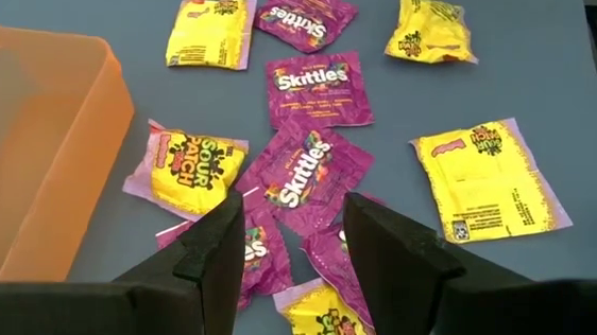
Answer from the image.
Depth to the yellow packet at 494,194, please. Report lengths in metres.

That's 0.233 meters.

Check whether the width of the yellow packet at 494,194 is under 0.03 meters.

No.

